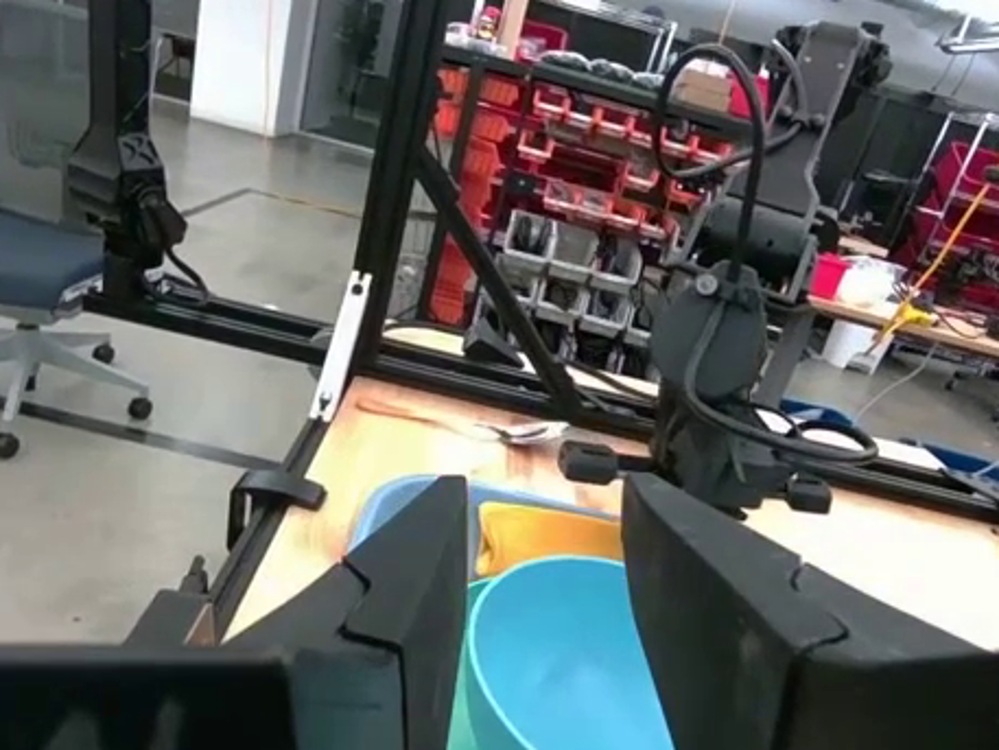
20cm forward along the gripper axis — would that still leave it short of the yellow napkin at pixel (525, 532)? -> Yes.
